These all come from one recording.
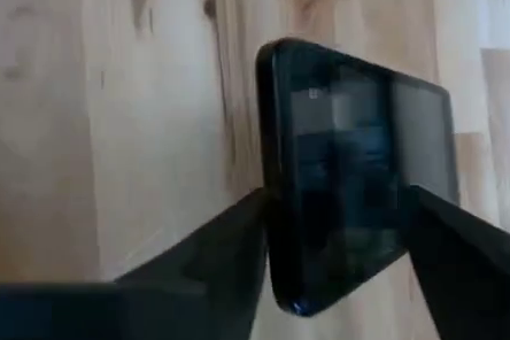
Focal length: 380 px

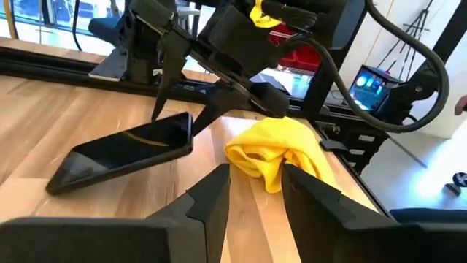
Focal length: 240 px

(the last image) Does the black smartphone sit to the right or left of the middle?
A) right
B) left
B) left
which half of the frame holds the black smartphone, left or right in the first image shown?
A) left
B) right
B) right
